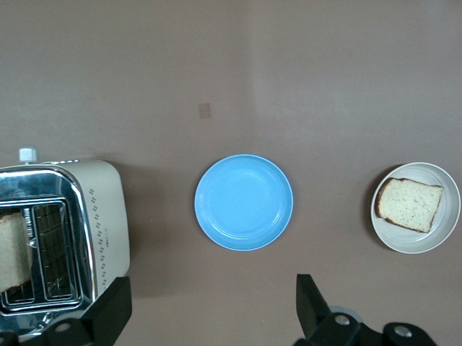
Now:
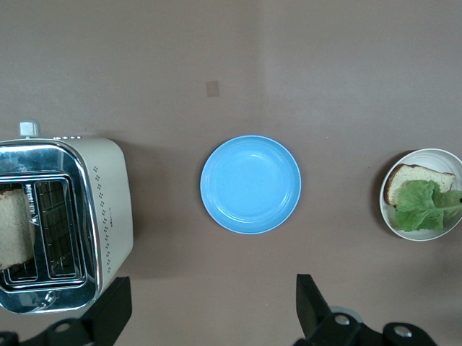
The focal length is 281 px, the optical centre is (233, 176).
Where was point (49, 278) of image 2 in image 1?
[45, 300]
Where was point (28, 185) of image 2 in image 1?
[26, 209]
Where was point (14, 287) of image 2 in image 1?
[11, 310]
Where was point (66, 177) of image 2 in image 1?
[62, 200]
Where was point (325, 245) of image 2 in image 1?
[319, 260]
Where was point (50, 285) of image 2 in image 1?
[46, 307]
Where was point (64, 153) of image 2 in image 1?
[61, 177]
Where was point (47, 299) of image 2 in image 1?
[44, 321]
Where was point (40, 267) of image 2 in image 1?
[37, 289]
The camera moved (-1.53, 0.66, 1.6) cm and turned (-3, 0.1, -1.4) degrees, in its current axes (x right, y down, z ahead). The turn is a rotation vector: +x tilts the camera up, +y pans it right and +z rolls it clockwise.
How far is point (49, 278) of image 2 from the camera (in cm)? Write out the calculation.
Match in image 1: (45, 300)
Lens distortion: small
With the camera's turn undone = (45, 300) rotated by (3, -0.1, 1.4) degrees = (45, 278)
Disparity in x = 45 - 49 = -4 px, too small to triangulate
Depth by eye ≈ 39.4 cm
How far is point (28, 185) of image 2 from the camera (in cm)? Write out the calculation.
Match in image 1: (26, 209)
Lens distortion: small
With the camera's turn undone = (26, 209) rotated by (3, -0.1, 1.4) degrees = (26, 189)
Disparity in y = 189 - 185 = 4 px, too small to triangulate
Depth by eye ≈ 36.7 cm
